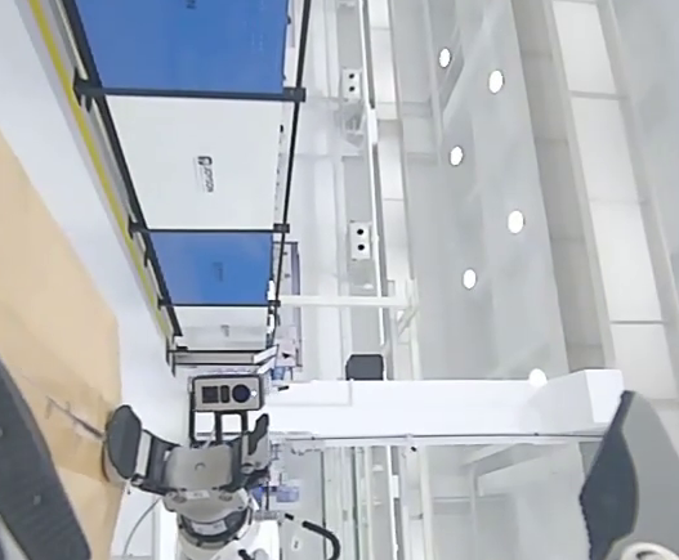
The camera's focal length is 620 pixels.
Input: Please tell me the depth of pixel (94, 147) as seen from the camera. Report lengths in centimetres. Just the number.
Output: 348.4
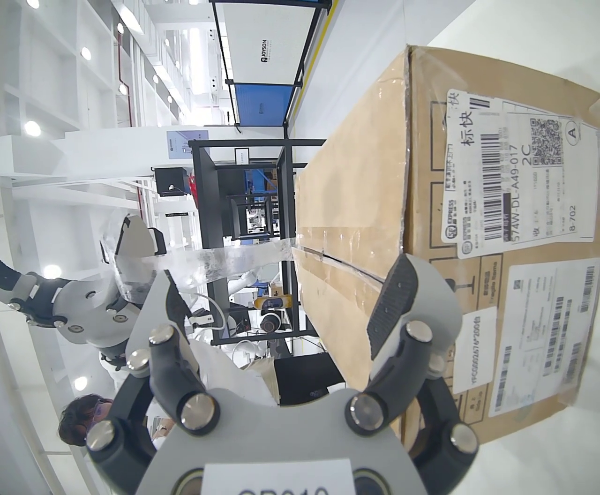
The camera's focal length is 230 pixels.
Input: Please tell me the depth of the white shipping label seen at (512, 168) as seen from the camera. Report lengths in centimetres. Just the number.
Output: 11.6
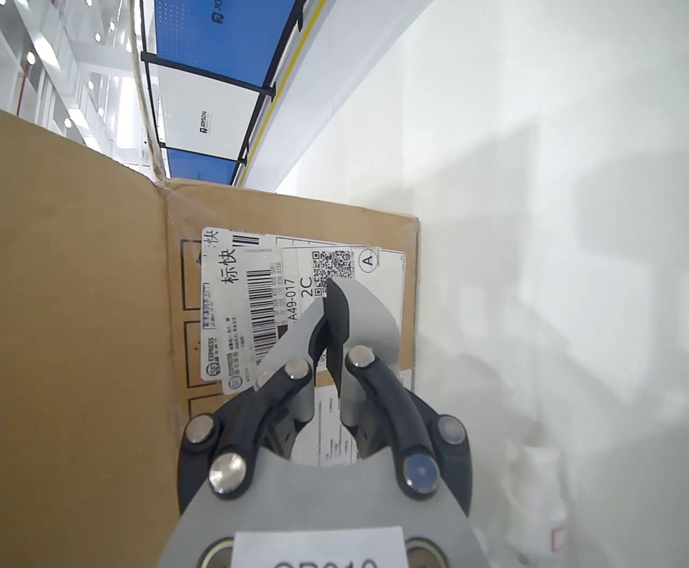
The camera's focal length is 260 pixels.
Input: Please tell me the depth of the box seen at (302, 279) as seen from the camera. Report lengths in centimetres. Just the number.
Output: 14.8
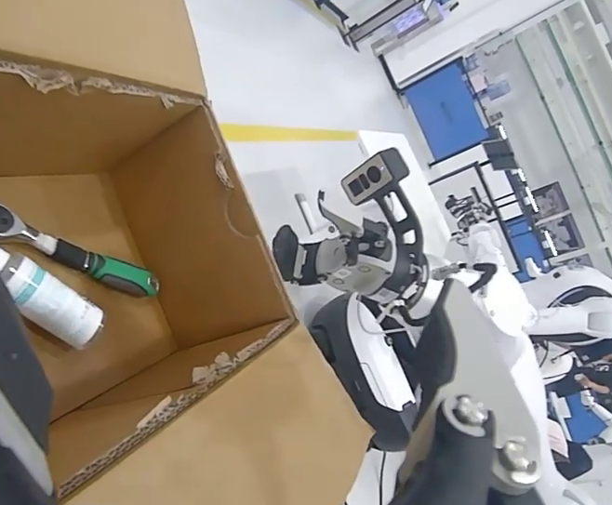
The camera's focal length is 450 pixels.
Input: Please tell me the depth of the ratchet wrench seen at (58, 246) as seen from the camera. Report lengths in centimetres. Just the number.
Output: 37.0
